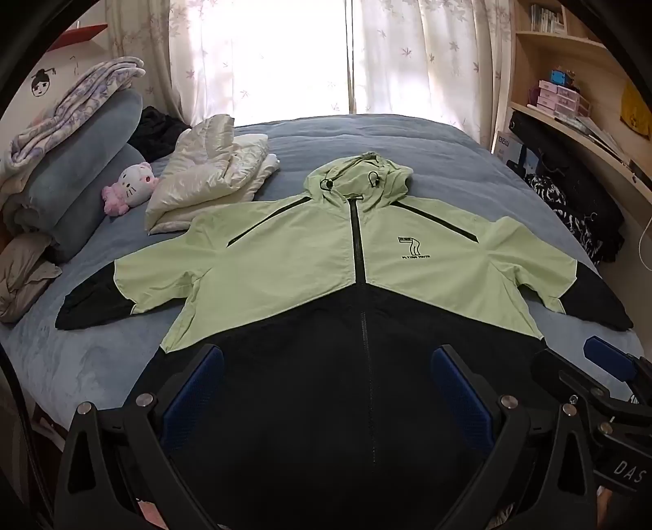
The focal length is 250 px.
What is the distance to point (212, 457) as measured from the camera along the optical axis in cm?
18.3

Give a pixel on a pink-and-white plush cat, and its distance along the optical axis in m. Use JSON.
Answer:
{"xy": [131, 192], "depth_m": 0.588}

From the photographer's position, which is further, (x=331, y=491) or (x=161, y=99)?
(x=161, y=99)

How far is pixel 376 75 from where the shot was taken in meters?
0.963

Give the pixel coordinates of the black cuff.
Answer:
(90, 306)

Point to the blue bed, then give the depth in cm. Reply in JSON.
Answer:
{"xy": [428, 143], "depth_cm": 78.7}

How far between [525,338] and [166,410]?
382mm

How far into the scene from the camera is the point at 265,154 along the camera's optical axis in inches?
23.17

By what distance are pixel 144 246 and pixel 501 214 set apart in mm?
857

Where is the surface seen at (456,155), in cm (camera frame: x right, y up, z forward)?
(46.8, 43.4, 72.2)

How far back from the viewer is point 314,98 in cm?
109.0

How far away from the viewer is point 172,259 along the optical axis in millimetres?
407

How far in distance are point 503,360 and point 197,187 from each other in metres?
0.603

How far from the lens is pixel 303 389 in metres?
0.243

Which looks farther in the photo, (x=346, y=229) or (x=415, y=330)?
(x=346, y=229)

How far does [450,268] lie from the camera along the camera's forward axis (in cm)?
36.8

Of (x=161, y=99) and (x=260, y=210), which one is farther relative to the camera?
(x=161, y=99)

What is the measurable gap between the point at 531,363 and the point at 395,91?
1.347 meters

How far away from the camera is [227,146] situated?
50.3 centimetres

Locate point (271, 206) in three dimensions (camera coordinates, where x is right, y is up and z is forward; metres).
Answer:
(-0.111, 0.149, 0.503)

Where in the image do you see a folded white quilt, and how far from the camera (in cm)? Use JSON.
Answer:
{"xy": [208, 179], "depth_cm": 45.0}
